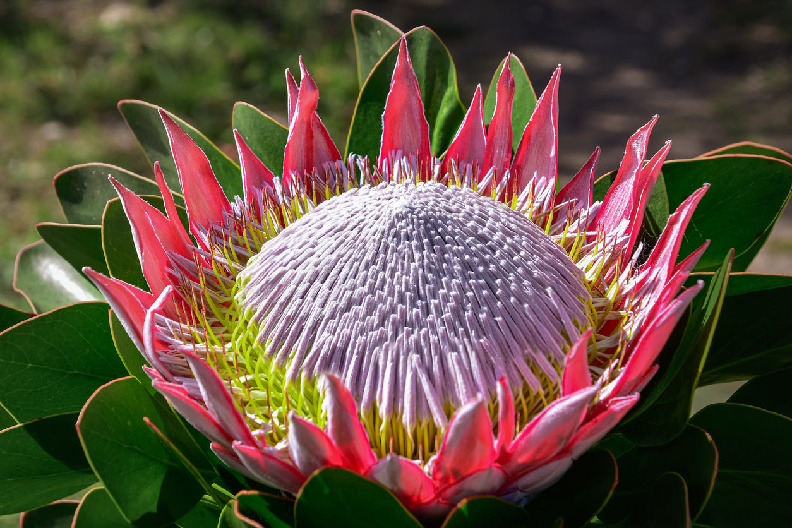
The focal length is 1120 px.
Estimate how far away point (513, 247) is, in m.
0.37
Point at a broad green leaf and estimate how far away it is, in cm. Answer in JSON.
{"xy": [679, 371], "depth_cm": 33.3}
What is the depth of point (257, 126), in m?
0.45
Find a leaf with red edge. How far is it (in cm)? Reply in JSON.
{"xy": [430, 92], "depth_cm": 44.9}
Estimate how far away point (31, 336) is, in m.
0.38
